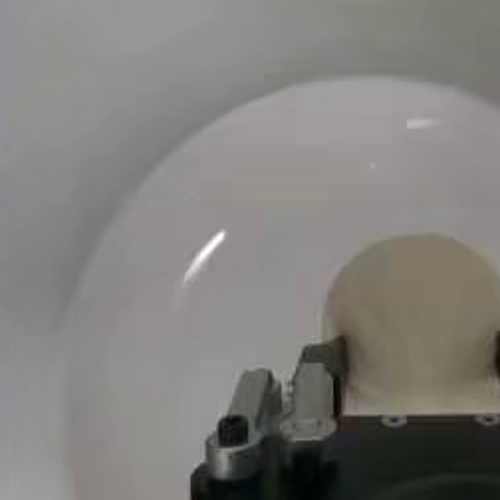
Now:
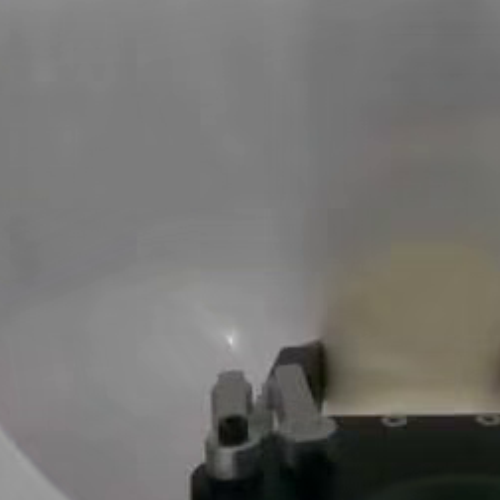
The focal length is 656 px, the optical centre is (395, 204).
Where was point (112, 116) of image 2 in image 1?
[193, 333]
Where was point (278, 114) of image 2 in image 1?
[300, 342]
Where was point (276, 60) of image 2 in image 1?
[304, 308]
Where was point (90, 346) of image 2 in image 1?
[150, 484]
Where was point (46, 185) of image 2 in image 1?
[143, 374]
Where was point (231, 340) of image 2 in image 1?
hidden
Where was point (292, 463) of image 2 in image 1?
on the gripper
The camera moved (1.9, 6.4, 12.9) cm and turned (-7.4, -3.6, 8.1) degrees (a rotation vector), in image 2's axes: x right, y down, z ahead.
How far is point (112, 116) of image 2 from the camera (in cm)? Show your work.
Match in image 1: (193, 333)
Lens distortion: small
Corrected for the turn = (193, 333) rotated by (7.4, 3.6, -8.1) degrees = (254, 269)
Parallax in y = 269 - 116 = 153 px
Pixels from centre = 269 - 204 = 65 px
Depth = (focal length · move down - pixels from centre · move ahead) / parallax = (656 · 6.4 - 65 · 12.9) / 153 = (4198.4 - 838.5) / 153 = 3359.9 / 153 = 22.0 cm
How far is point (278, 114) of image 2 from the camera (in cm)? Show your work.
Match in image 1: (300, 342)
Lens distortion: small
Corrected for the turn = (300, 342) rotated by (7.4, 3.6, -8.1) degrees = (357, 264)
Parallax in y = 264 - 114 = 150 px
Pixels from centre = 264 - 204 = 60 px
Depth = (focal length · move down - pixels from centre · move ahead) / parallax = (656 · 6.4 - 60 · 12.9) / 150 = (4198.4 - 774) / 150 = 3424.4 / 150 = 22.8 cm
